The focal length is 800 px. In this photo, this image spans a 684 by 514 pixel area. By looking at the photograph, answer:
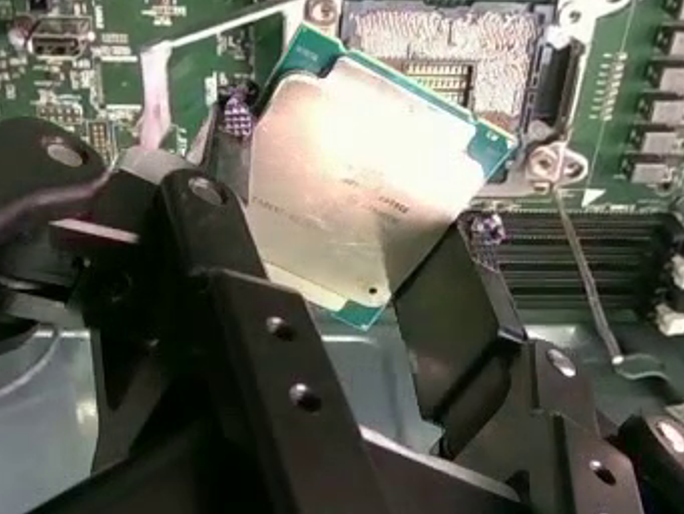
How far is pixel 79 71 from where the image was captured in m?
0.227

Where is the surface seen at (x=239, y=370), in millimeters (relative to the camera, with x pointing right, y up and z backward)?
(-10, -11, -79)

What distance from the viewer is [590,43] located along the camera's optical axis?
0.228 metres

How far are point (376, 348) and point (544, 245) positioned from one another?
2.63 inches

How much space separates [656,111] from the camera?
0.240 metres

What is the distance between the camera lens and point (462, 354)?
5.37 inches

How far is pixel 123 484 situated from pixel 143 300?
4.2 centimetres

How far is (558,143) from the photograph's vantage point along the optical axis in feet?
0.806

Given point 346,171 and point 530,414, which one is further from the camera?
point 346,171

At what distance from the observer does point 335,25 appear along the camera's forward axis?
0.720 ft

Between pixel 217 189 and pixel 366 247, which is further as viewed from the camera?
pixel 366 247

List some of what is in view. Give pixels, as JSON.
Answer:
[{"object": "thin wire locking lever", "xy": [586, 290]}]

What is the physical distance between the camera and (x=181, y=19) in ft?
0.725

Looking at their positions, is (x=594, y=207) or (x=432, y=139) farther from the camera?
(x=594, y=207)

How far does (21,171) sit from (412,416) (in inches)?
7.08

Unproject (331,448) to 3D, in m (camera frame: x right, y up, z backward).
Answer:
(-0.001, -0.018, -0.075)

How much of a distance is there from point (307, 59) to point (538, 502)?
0.276 ft

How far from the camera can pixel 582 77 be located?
232 mm
